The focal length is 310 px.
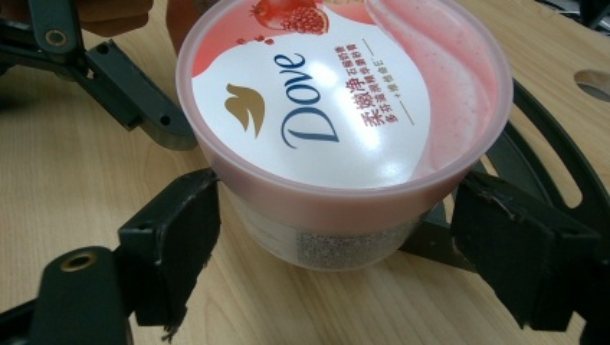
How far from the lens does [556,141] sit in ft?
0.67

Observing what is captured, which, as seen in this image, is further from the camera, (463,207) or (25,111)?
(25,111)

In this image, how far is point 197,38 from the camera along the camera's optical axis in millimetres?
83

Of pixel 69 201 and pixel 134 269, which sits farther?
pixel 69 201

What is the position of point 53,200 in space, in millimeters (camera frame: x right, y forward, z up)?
(-165, 205, -19)

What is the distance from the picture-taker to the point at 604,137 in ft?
0.84

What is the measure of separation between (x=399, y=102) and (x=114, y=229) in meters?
0.19

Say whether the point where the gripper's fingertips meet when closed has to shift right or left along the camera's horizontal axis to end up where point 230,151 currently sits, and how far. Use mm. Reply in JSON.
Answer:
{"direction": "left", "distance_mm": 25}

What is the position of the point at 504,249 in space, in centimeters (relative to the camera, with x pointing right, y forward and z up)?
(4.7, 7.3, -1.8)

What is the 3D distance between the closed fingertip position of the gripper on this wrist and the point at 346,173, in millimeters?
48

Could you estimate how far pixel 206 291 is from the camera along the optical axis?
0.17 metres

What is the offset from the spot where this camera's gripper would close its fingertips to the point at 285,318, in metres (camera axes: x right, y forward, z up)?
(-0.019, 0.056, -0.072)

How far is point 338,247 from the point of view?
0.08 metres

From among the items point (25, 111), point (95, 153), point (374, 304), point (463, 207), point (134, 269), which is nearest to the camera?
point (134, 269)

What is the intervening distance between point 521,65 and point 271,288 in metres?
0.32

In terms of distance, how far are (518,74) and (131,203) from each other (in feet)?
1.17

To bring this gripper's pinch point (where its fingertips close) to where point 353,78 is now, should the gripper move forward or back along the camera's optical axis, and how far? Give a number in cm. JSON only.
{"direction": "back", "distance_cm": 3.4}

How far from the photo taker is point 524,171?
0.744ft

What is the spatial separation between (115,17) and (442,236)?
20.5cm

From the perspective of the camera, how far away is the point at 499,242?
74 mm

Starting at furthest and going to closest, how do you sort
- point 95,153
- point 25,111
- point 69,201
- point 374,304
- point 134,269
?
point 25,111 > point 95,153 > point 69,201 > point 374,304 > point 134,269

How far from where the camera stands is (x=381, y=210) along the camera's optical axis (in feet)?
0.22

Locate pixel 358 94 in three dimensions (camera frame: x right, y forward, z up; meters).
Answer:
(0.013, 0.076, 0.019)

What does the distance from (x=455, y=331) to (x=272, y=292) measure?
10.1 cm

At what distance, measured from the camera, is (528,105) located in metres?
0.22

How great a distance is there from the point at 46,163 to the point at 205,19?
210mm

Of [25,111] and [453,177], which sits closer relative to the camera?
[453,177]
